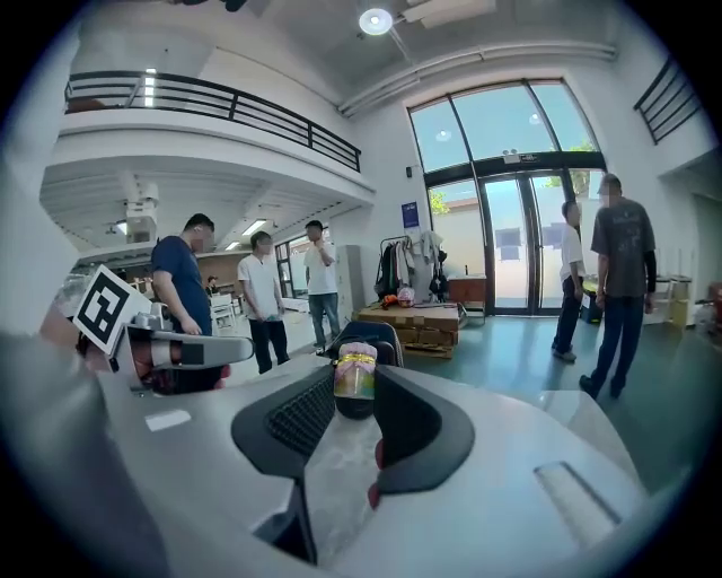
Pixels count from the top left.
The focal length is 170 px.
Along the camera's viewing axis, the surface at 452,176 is 2.482 m out.
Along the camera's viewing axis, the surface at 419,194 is 2.728 m out.
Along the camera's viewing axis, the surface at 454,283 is 2.503 m out.
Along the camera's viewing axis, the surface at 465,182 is 2.418 m out.
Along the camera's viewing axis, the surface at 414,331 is 1.869 m out.
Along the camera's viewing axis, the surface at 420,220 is 2.794 m out.
